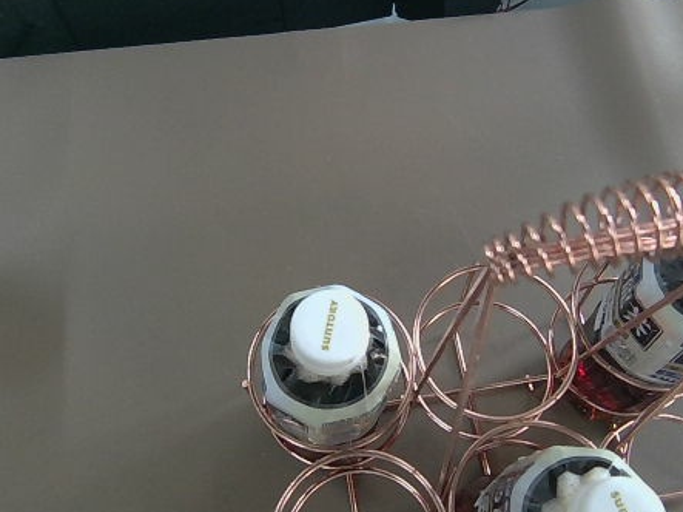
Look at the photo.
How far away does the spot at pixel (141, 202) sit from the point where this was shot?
54.5 cm.
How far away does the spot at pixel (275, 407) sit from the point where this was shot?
31.6 cm.
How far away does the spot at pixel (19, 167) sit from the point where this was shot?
56.2 cm.
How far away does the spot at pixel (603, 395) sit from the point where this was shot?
41.1 cm.
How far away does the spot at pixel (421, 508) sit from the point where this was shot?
44.3 cm.
